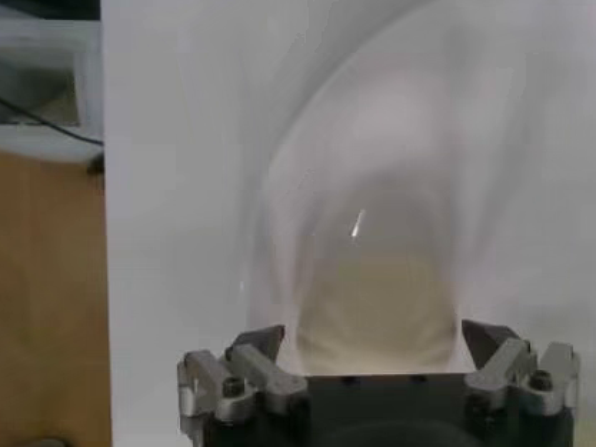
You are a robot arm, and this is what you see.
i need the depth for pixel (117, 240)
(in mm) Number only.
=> 275
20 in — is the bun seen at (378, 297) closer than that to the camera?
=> yep
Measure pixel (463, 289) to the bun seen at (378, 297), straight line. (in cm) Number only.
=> 4.8
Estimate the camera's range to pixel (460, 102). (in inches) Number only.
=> 9.2
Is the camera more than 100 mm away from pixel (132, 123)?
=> yep
